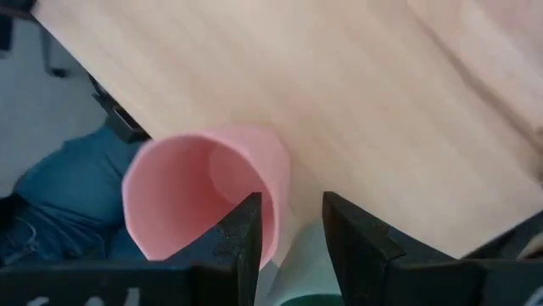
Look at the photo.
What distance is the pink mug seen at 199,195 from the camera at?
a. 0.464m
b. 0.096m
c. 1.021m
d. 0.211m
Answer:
d. 0.211m
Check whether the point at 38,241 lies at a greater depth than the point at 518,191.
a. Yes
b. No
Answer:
a. Yes
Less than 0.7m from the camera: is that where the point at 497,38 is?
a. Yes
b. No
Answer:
a. Yes
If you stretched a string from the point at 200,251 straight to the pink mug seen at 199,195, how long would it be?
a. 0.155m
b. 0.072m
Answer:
a. 0.155m
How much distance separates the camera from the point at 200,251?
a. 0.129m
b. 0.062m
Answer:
b. 0.062m
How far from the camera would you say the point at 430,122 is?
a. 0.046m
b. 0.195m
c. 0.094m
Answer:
b. 0.195m
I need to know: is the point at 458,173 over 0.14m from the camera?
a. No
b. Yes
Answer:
b. Yes
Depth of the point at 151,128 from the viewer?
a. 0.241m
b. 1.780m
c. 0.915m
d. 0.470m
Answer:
a. 0.241m
